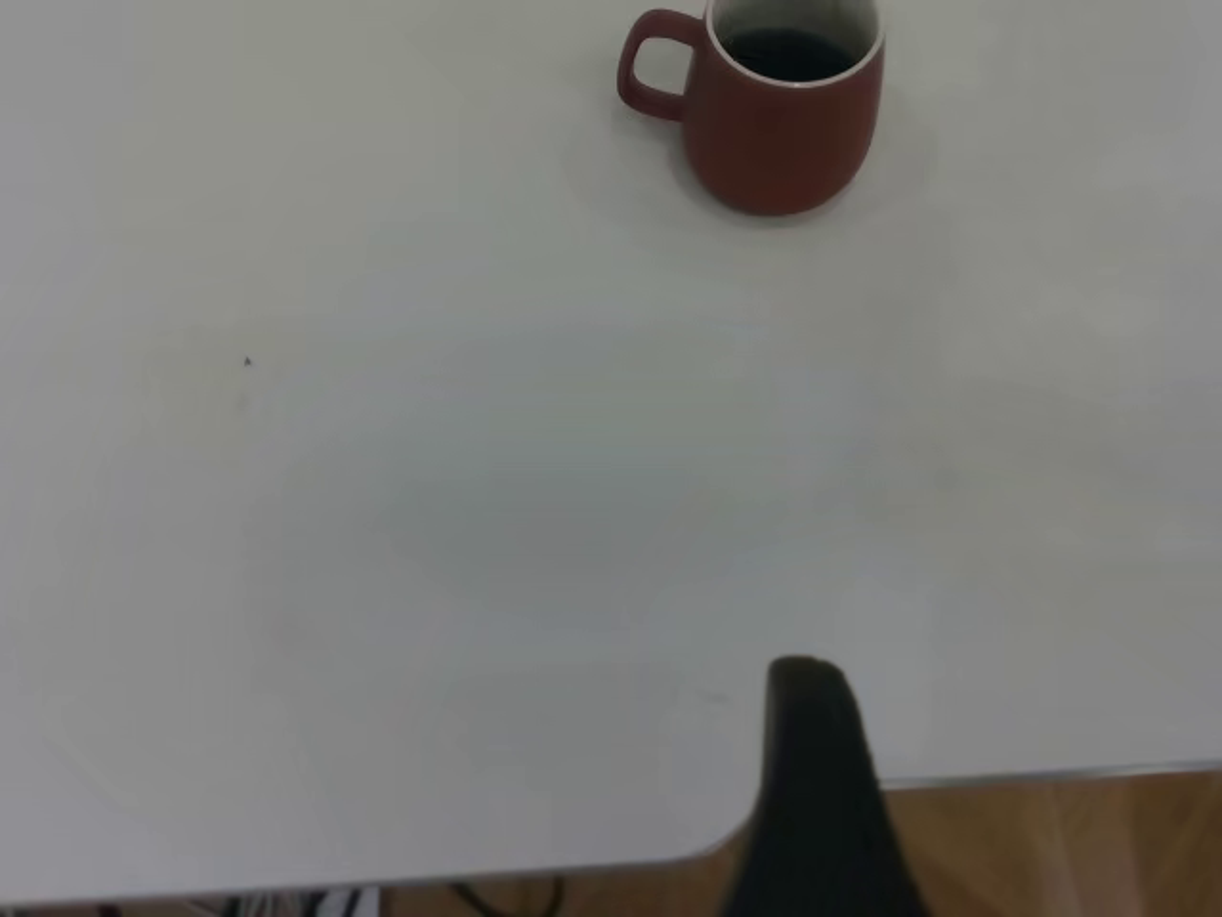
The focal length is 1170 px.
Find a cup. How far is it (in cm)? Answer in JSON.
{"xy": [774, 144], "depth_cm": 54.4}
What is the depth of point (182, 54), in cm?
64.7
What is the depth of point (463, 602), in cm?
50.3
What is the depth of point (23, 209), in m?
0.600
